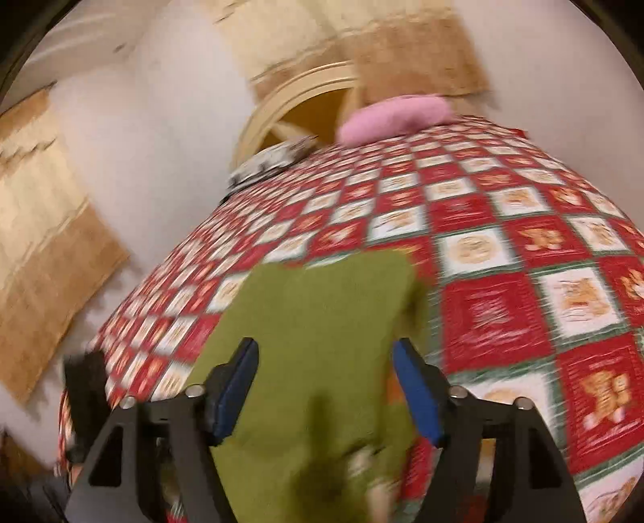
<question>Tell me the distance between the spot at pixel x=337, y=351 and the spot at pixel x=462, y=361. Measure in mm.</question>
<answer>98 mm.</answer>
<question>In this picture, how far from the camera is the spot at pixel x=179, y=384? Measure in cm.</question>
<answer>26.6 cm.</answer>
